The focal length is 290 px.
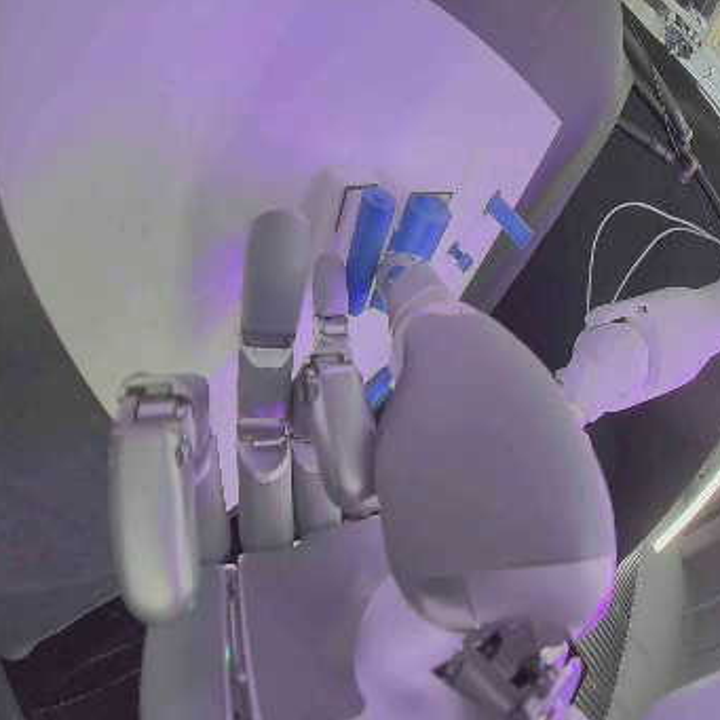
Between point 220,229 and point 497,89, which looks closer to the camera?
point 220,229

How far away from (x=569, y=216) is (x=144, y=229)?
29.80 inches

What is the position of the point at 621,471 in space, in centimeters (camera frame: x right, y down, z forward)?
(89.2, 32.2, 69.3)

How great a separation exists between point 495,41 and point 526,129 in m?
0.103

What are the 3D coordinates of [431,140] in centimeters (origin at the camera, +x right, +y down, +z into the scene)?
(3.6, -9.1, 12.7)

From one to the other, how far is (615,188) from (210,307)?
29.96 inches

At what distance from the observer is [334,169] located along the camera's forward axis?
0.107 metres

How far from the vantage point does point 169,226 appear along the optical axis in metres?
0.079

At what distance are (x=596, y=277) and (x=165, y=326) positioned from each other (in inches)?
30.56

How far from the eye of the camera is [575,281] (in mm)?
563

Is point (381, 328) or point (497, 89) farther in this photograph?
point (381, 328)

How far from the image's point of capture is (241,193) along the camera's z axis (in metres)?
0.089

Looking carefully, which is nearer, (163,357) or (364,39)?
(364,39)

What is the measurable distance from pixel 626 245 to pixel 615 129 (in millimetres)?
217

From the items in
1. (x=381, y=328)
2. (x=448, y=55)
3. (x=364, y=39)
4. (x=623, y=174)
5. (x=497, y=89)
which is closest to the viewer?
(x=364, y=39)

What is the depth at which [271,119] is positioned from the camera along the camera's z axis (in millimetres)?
77

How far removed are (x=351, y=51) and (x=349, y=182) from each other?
46mm

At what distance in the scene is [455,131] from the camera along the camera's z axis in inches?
5.23

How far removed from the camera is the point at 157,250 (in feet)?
0.263

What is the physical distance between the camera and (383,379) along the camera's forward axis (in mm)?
347

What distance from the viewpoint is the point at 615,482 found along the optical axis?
0.714m

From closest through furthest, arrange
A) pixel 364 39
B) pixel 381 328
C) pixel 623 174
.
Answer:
pixel 364 39 → pixel 381 328 → pixel 623 174

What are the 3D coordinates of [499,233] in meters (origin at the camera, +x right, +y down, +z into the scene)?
(0.168, -0.123, 0.305)
